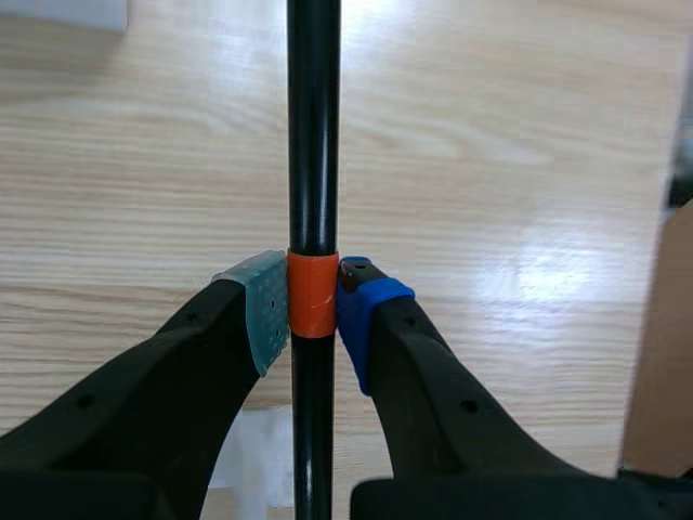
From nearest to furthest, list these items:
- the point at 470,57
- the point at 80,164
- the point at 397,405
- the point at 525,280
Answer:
the point at 397,405
the point at 80,164
the point at 470,57
the point at 525,280

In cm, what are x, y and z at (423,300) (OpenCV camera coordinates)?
(4.0, 2.4, 24.2)

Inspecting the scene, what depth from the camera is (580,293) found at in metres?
0.264

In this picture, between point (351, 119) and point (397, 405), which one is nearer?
point (397, 405)

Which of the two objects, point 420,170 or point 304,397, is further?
point 420,170

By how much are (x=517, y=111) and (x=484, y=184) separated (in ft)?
0.148

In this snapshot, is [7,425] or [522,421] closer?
[7,425]

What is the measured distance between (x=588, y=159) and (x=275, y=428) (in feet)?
0.781

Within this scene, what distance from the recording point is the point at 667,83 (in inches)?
10.07

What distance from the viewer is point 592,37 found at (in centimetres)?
24.0

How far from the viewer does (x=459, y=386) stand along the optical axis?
0.066 metres

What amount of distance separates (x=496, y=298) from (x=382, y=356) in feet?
0.595

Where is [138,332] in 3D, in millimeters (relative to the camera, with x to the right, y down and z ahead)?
(-108, 37, 211)

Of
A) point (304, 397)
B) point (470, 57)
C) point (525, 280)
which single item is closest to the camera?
point (304, 397)

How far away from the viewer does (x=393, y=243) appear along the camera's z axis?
0.233 meters

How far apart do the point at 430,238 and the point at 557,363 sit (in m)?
0.121

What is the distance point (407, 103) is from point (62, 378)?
22.3 centimetres

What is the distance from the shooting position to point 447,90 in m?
0.226

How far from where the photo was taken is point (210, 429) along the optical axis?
8.2cm

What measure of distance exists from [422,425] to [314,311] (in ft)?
0.164

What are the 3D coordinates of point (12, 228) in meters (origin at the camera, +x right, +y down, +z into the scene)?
(-0.157, -0.014, 0.192)

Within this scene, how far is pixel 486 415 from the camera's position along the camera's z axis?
61 mm

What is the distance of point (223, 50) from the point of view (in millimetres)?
200
